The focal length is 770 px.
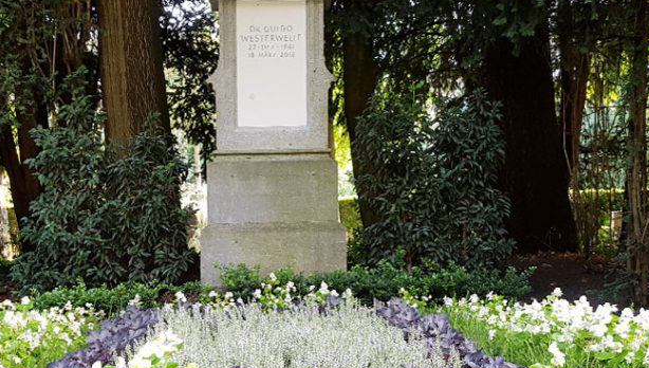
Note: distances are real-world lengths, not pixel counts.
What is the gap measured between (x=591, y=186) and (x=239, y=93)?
19.4 feet

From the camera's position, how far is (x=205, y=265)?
7218mm

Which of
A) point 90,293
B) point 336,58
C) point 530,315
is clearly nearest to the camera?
point 530,315

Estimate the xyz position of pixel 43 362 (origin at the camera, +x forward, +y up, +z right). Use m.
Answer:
(4.11, -0.98, -1.54)

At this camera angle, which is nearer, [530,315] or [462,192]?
[530,315]

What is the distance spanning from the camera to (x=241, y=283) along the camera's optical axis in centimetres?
647

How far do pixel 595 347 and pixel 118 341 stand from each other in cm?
243

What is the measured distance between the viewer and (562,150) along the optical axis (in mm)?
11123

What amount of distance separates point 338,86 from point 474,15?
2875 millimetres

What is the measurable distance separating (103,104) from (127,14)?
1053 millimetres

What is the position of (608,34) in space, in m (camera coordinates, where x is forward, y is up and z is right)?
(7.68, 1.43, 2.70)

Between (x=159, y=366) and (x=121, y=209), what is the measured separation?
17.2ft

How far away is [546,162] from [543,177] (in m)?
0.21

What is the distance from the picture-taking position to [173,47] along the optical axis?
10603mm

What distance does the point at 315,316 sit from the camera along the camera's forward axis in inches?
187

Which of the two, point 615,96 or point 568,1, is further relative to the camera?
point 615,96

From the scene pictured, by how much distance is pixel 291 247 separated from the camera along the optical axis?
23.7ft

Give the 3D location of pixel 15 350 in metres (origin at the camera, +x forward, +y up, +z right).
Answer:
(4.08, -0.91, -1.69)

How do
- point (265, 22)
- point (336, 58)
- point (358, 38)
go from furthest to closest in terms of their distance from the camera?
point (336, 58) → point (358, 38) → point (265, 22)

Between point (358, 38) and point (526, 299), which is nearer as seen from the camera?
point (526, 299)

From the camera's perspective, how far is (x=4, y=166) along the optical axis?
10477mm

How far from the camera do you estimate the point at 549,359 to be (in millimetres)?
3897

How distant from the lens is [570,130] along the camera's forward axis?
1039 cm
